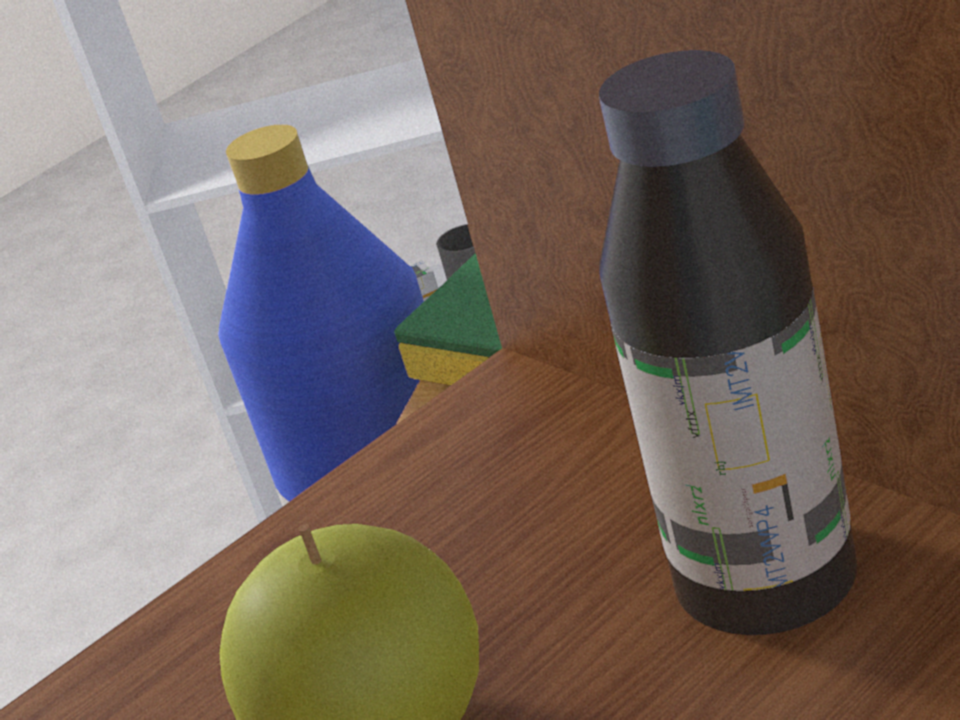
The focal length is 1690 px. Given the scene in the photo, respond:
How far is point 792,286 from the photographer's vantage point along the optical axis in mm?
377

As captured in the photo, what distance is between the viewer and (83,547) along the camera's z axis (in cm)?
246.7

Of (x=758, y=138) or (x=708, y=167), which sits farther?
(x=758, y=138)

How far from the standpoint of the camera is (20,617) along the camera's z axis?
235.9 cm

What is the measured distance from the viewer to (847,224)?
1.359 feet

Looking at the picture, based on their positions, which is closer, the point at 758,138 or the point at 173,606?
the point at 758,138

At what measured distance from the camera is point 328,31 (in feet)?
13.339

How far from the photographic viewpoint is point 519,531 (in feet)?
1.574

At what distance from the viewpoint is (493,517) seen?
0.488 metres

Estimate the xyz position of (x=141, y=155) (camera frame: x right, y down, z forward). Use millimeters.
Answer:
(-400, -241, 1996)

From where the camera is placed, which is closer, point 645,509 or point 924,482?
point 924,482

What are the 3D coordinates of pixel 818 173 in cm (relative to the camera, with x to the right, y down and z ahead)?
(8.3, -4.5, 41.2)

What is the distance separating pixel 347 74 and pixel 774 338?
3.497 m

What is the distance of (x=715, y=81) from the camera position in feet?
1.184

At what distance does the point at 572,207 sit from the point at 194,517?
2.036 meters

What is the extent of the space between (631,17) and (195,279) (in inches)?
68.19

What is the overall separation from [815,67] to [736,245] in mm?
56

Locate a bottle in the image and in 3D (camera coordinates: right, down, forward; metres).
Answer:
(721, 353), at (0.054, -0.001, 0.377)
